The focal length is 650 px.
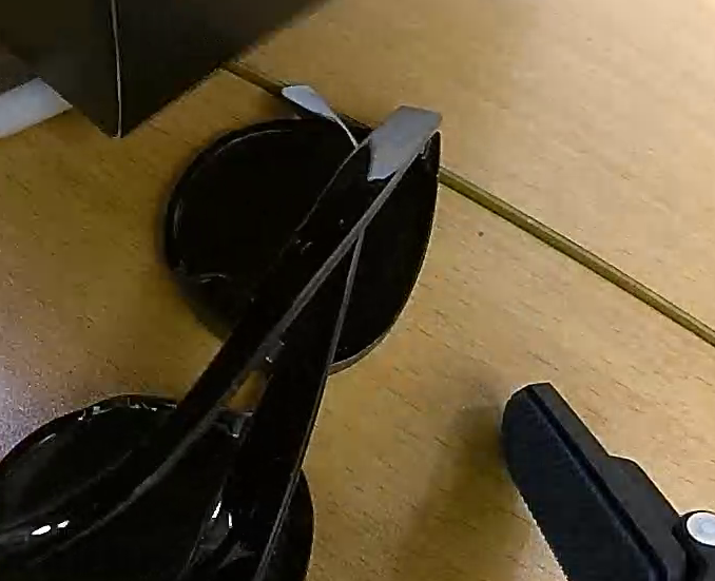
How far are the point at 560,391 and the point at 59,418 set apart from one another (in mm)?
101

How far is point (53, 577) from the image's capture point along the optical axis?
95mm

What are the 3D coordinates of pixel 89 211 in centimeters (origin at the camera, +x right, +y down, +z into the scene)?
(-5.9, -1.7, 13.4)

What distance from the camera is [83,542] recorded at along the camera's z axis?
0.318 ft

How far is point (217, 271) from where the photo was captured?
0.421ft

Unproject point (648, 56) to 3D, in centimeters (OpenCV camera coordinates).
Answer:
(10.2, -7.4, 19.5)

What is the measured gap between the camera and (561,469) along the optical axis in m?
0.099

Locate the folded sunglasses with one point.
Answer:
(230, 421)

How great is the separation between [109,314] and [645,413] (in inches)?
4.66

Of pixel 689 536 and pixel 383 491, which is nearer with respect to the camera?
pixel 689 536

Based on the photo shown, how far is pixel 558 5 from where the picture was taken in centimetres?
19.9

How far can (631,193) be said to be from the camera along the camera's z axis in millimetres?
164

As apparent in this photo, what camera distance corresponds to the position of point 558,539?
9.9 centimetres

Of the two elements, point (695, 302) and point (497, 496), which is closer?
point (497, 496)

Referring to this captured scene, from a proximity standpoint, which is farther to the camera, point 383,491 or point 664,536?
point 383,491

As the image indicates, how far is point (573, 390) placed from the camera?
136 mm

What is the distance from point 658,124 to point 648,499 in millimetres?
132

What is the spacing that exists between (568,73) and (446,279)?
8.6 cm
